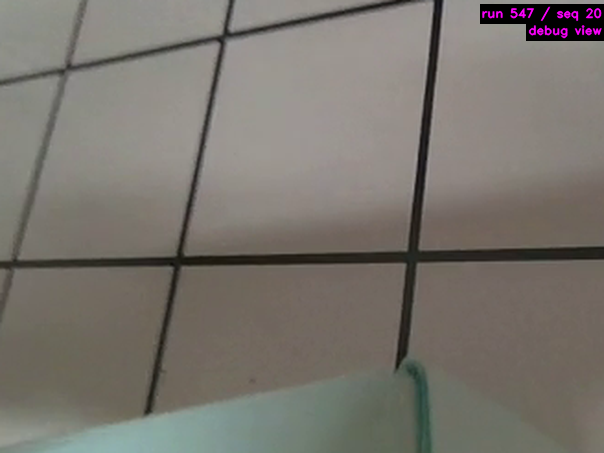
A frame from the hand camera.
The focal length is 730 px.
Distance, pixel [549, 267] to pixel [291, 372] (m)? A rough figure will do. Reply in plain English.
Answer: Approximately 0.09 m.
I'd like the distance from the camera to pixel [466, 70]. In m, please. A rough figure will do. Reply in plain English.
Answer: It's roughly 0.25 m from the lens.
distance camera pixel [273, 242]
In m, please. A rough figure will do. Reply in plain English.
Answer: Around 0.27 m.
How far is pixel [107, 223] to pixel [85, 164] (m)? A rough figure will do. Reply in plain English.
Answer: Best guess: 0.04 m.
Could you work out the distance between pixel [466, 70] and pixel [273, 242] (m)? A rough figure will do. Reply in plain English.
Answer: About 0.09 m apart.
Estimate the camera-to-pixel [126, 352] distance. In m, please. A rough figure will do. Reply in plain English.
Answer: Pixel [126, 352] sits about 0.29 m away.
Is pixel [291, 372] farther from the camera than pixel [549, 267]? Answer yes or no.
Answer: Yes.
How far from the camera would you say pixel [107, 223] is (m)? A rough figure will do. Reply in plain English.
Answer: It's about 0.32 m away.
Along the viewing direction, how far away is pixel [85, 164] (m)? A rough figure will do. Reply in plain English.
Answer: I'd say 0.34 m.
